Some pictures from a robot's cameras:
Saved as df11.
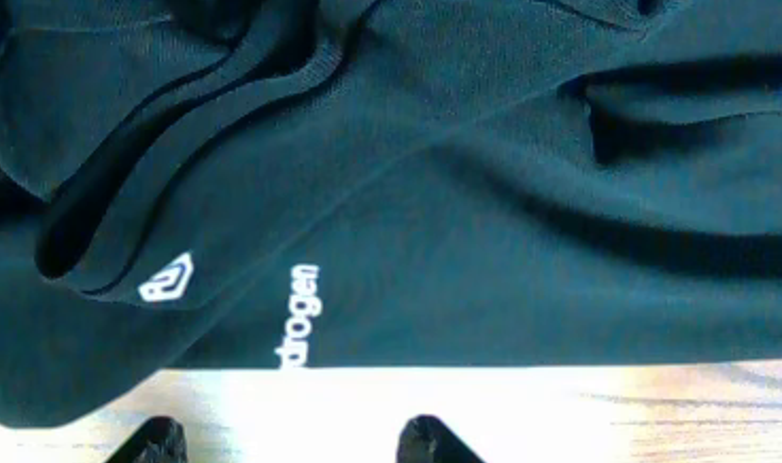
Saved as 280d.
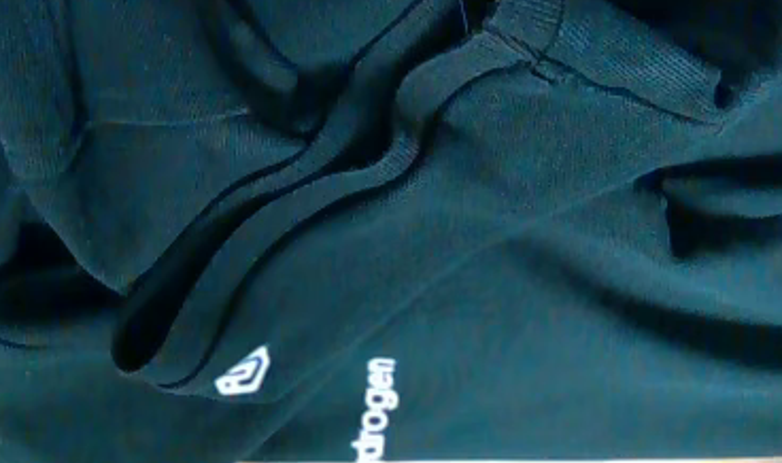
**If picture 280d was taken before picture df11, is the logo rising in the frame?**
Yes

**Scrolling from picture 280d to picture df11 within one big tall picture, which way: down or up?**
Down

